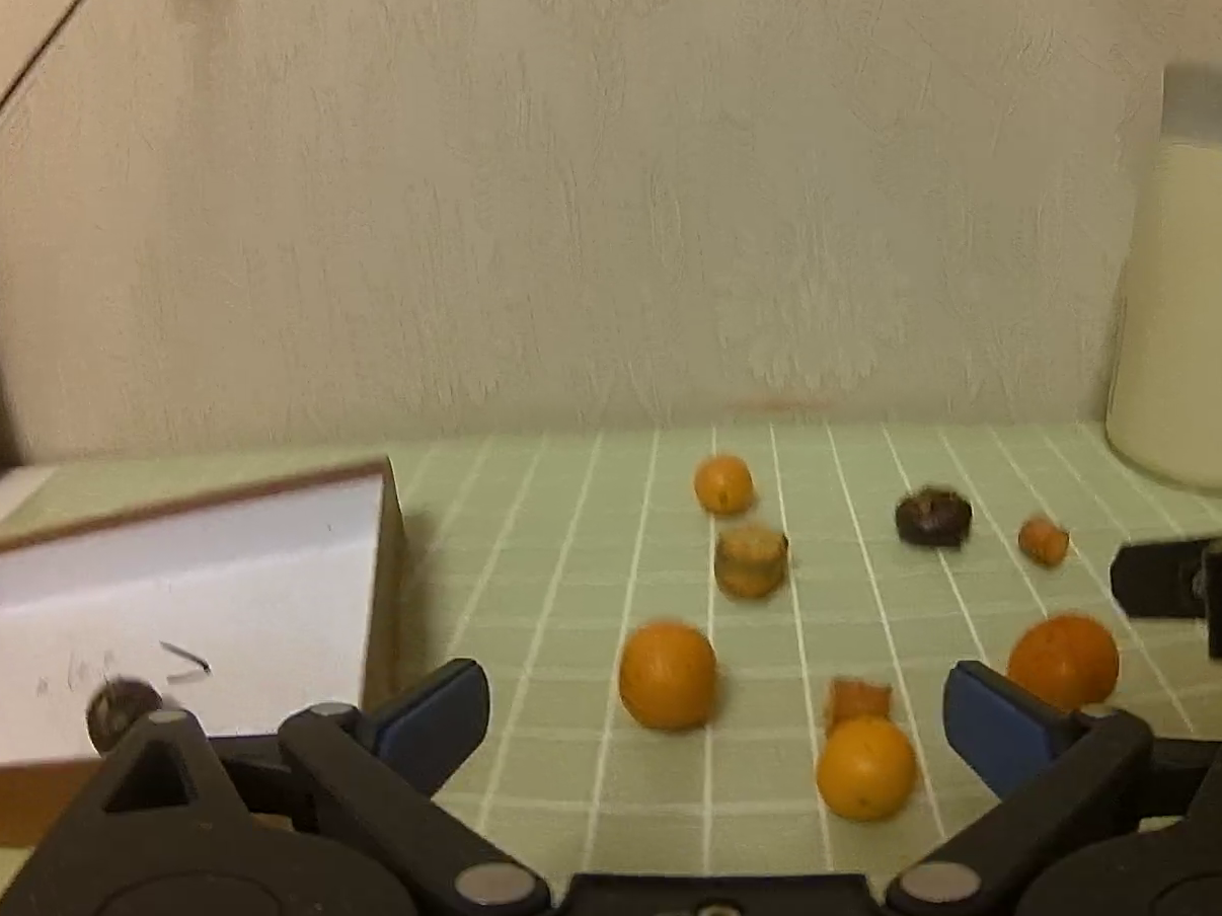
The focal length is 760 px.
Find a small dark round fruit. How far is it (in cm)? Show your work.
Position in the image: (932, 517)
Edges: (895, 515), (971, 518)
Span in the image = √((971 - 895)² + (518 - 515)²) = 76 px
Physical span ≈ 3.9 cm
Distance from the camera = focal length × physical span / span in the image = 760 × 3.9 / 76 = 39.0 cm
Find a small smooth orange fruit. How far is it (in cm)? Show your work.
Position in the image: (668, 663)
Edges: (667, 620), (667, 730)
Span in the image = 730 - 620 = 110 px
Physical span ≈ 3.9 cm
Distance from the camera = focal length × physical span / span in the image = 760 × 3.9 / 110 = 26.9 cm
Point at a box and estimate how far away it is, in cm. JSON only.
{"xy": [251, 604], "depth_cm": 33.2}
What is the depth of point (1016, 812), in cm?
7.1
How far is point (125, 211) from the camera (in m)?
0.439
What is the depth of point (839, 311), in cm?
50.4
